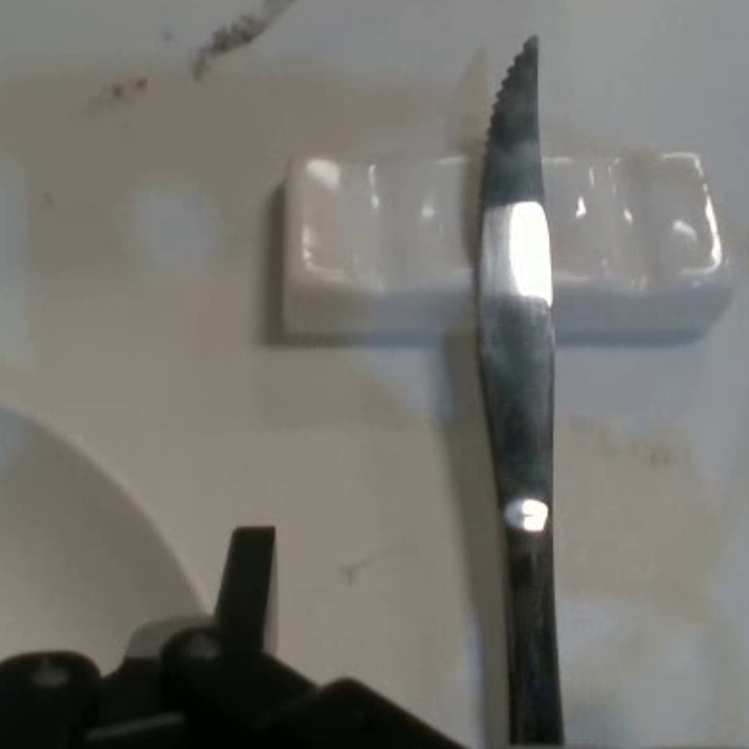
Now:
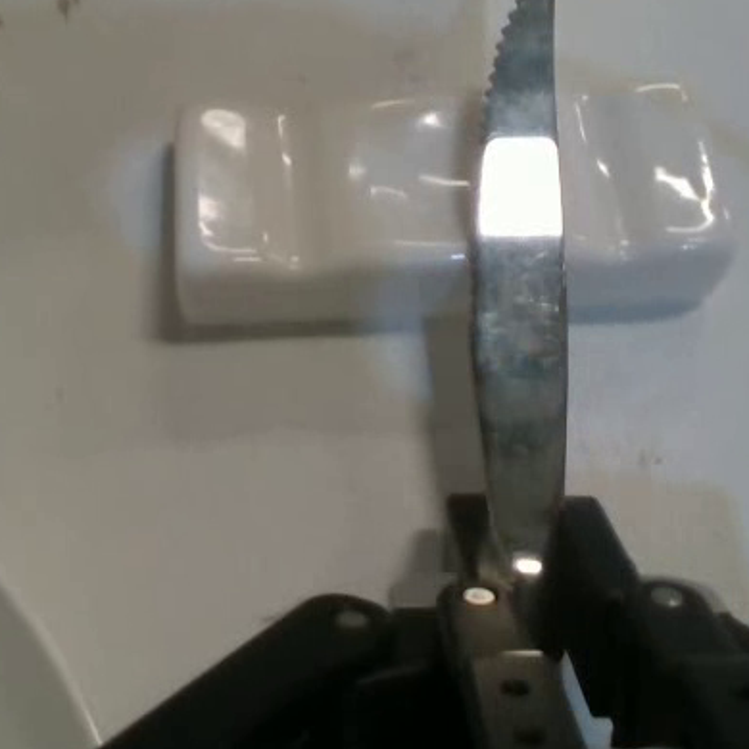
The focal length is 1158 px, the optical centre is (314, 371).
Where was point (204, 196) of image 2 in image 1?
[307, 227]
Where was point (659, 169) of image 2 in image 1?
[676, 221]
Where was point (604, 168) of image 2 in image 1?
[629, 217]
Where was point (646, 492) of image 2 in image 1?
[655, 482]
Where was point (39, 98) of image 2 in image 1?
[175, 145]
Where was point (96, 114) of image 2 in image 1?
[220, 159]
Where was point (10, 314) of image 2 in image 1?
[147, 315]
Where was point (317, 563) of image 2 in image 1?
[385, 524]
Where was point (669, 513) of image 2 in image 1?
[673, 500]
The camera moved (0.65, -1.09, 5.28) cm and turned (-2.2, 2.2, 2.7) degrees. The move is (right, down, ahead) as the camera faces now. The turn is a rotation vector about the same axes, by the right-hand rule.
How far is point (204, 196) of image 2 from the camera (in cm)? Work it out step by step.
Match in image 1: (307, 227)
Lens distortion: small
Without the rotation = (307, 227) rotated by (2.2, -2.2, -2.7) degrees = (254, 183)
Shift in x = 254 − 204 = 50 px
Pixels from centre = 254 − 314 = -60 px
Depth = (focal length × move right − pixels from centre × move ahead) ÷ shift = (1158 × 0.65 − (-60) × 5.28) ÷ 50 = (752.7 − (-316.8)) ÷ 50 = 1069.5 ÷ 50 = 21.4 cm
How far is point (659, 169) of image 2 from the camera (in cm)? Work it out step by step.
Match in image 1: (676, 221)
Lens distortion: small
Without the rotation = (676, 221) rotated by (2.2, -2.2, -2.7) degrees = (621, 162)
Shift in x = 621 − 659 = -38 px
Pixels from centre = 621 − 314 = 307 px
Depth = (focal length × move right − pixels from centre × move ahead) ÷ shift = (1158 × 0.65 − 307 × 5.28) ÷ (-38) = (752.7 − 1620.96) ÷ (-38) = -868.26 ÷ (-38) = 22.8 cm
